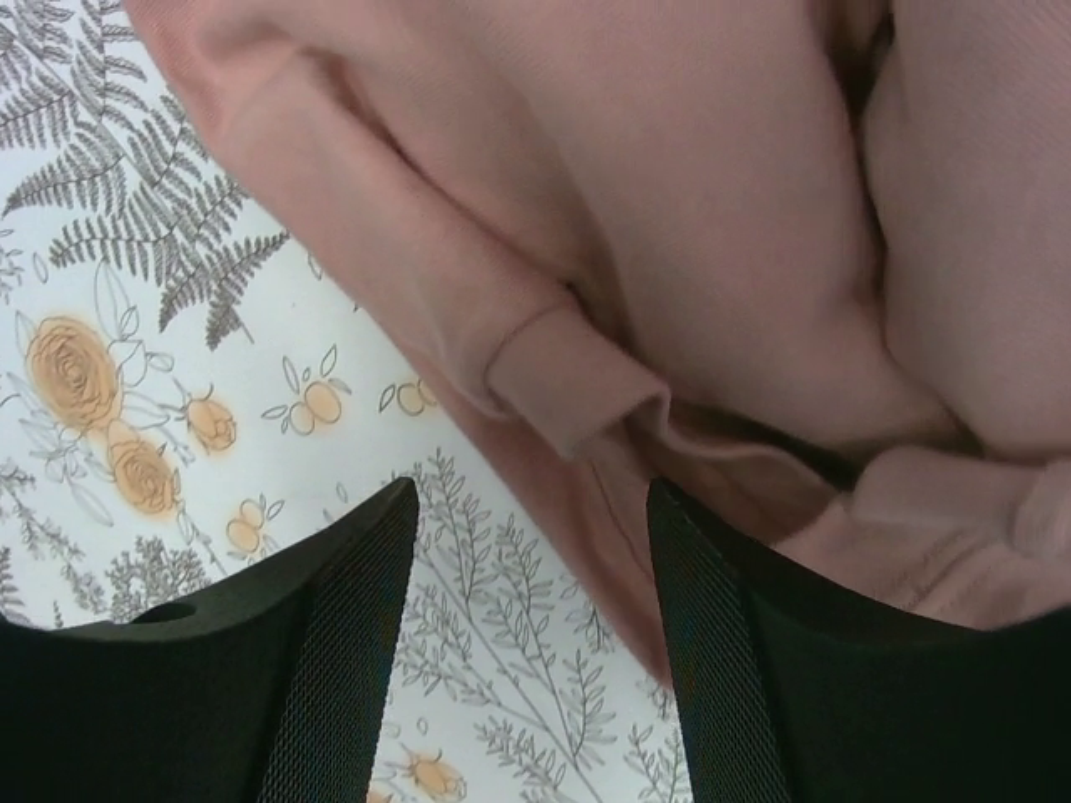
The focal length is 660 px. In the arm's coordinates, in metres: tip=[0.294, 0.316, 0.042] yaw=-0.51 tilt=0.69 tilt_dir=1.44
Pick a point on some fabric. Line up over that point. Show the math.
Fabric: at (626, 221)
Where the gripper would land: (543, 477)
Offset right in the picture ≈ 0.026 m
Offset up in the picture ≈ 0.058 m
Picture right, in the arm's axes = (cos(yaw), sin(yaw)) = (cos(-0.51), sin(-0.51)) = (0.873, -0.488)
Picture up, in the arm's axes = (-sin(yaw), cos(yaw)) = (0.488, 0.873)
Move = offset right * picture right + offset up * picture up = 0.026 * (0.873, -0.488) + 0.058 * (0.488, 0.873) = (0.051, 0.038) m
Target = tip + move = (0.294, 0.316) + (0.051, 0.038) = (0.345, 0.354) m
Distance to move = sqrt(0.051^2 + 0.038^2) = 0.064 m
Lined up before the move (within 0.02 m)? 0.064 >= 0.02, so no
